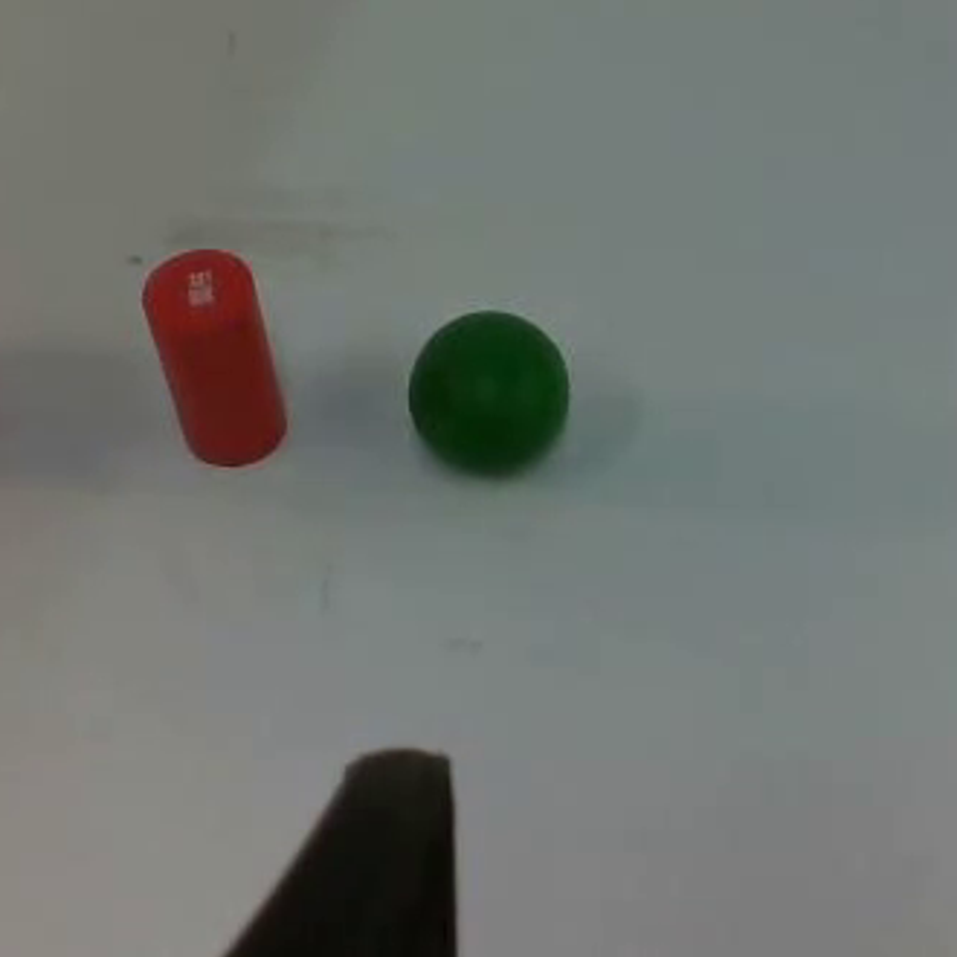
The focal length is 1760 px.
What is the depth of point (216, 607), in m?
0.457
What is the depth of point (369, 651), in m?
0.448
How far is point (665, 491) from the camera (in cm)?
47.8
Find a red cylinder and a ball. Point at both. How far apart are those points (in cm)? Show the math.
Red cylinder: pixel (198, 297), depth ≈ 44.8 cm
Ball: pixel (488, 384), depth ≈ 46.0 cm
Gap in the image plane ≈ 7.6 cm
Depth gap = 46.0 - 44.8 = 1.2 cm
Total distance = √(gap in the image plane² + depth gap²) = √(7.6² + 1.2²) = 7.7 cm
